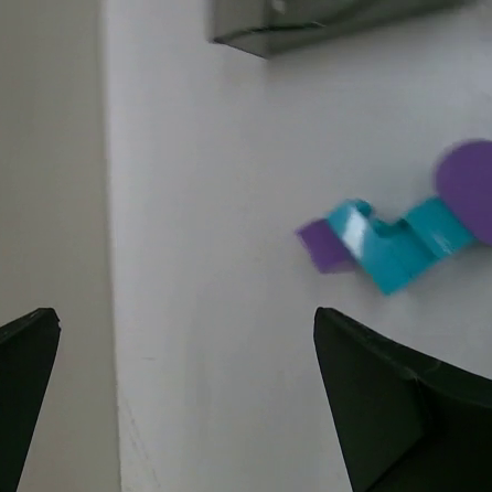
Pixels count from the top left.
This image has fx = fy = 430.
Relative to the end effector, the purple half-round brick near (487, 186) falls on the right.
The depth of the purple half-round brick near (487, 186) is 8.0 in.
